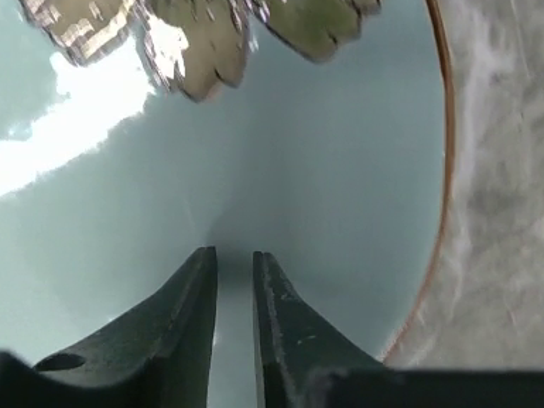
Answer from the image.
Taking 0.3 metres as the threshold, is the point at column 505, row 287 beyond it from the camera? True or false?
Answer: False
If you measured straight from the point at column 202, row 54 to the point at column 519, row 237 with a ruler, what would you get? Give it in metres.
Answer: 0.11 metres
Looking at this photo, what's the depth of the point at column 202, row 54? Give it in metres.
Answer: 0.14 metres
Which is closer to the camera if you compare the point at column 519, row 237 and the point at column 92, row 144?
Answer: The point at column 92, row 144
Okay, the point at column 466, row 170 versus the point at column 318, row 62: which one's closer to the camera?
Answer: The point at column 318, row 62
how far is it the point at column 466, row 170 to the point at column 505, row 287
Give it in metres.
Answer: 0.04 metres
